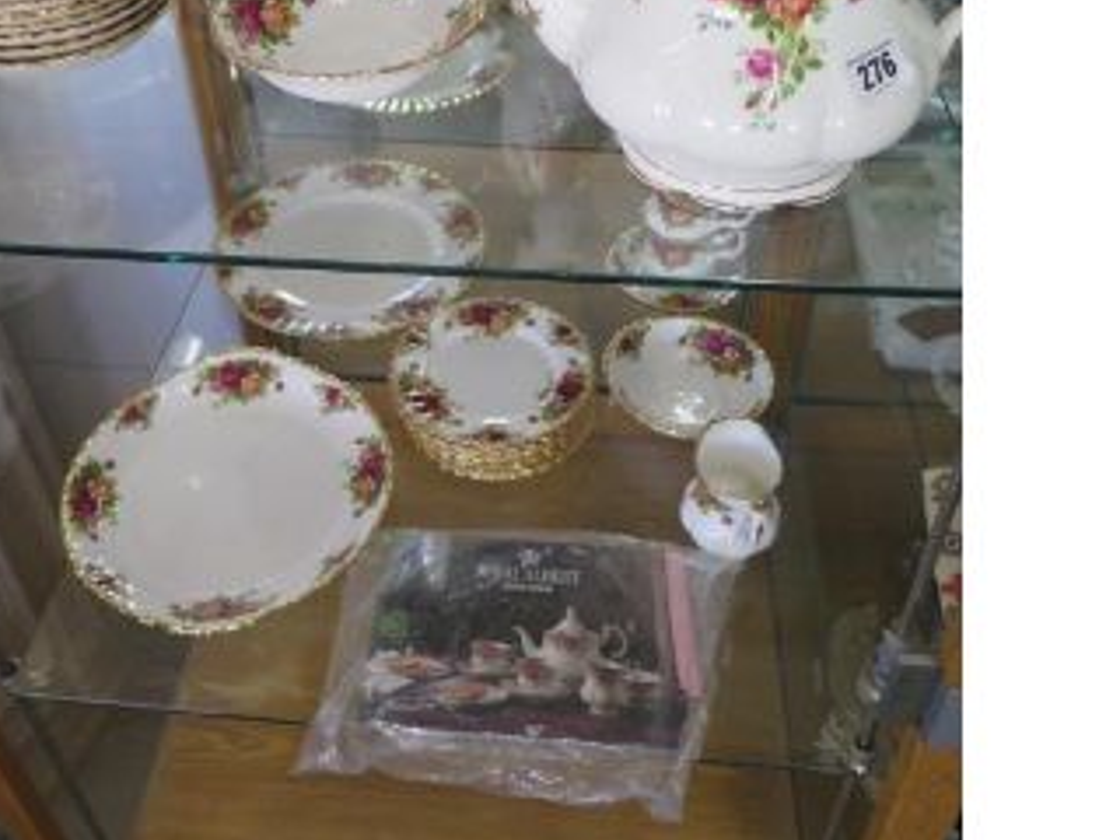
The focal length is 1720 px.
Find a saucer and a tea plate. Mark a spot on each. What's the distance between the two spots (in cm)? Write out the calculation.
Saucer: pixel (687, 372), depth ≈ 123.1 cm
Tea plate: pixel (225, 491), depth ≈ 109.5 cm
Offset across the image ≈ 31.8 cm
Depth offset = 123.1 − 109.5 = 13.6 cm
Distance = √(offset across the image² + depth offset²) = √(31.8² + 13.6²) = 34.6 cm
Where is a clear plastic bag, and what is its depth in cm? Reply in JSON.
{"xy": [526, 666], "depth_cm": 111.6}
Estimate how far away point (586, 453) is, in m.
1.219
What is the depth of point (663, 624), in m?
1.137
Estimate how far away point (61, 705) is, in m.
1.091
